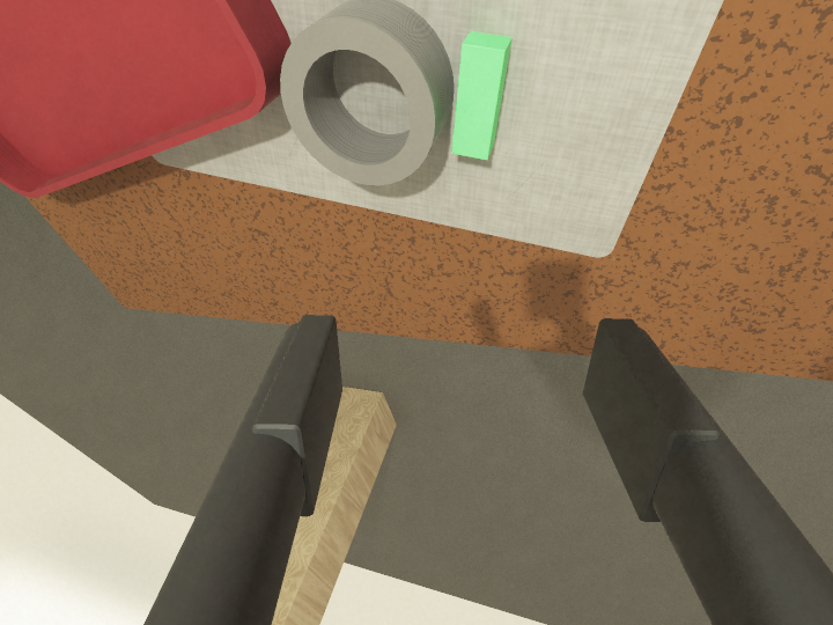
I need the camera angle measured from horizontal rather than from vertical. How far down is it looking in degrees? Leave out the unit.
40
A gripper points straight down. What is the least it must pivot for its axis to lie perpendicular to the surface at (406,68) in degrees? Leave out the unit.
0
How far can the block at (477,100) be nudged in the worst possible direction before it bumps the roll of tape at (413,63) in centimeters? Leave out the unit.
0.7
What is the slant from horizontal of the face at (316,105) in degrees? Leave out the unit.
90
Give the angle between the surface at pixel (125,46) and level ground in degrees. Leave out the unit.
0
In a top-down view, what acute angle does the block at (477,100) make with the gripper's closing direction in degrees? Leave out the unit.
88
